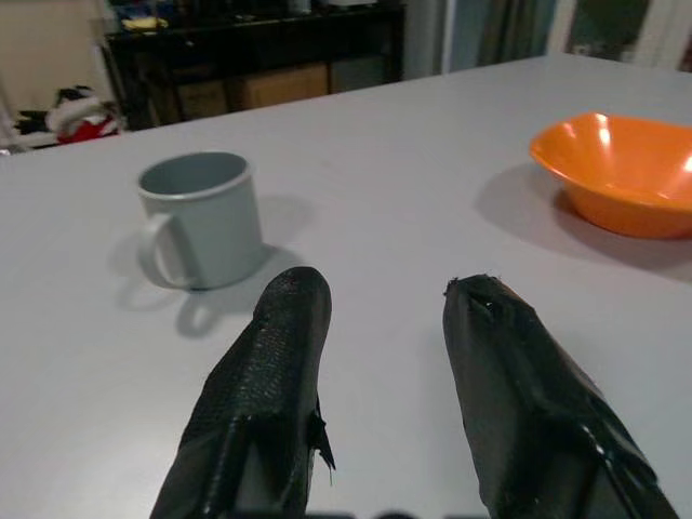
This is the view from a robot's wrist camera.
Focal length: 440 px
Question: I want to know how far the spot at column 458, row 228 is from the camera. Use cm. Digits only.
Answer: 37.6

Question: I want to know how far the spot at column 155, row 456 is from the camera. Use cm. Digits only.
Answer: 21.6

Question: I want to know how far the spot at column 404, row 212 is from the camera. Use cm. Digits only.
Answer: 40.2

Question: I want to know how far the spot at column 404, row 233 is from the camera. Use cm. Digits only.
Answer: 37.4

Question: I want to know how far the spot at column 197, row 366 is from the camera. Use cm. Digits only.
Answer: 26.4

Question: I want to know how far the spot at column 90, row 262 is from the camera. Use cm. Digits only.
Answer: 35.5

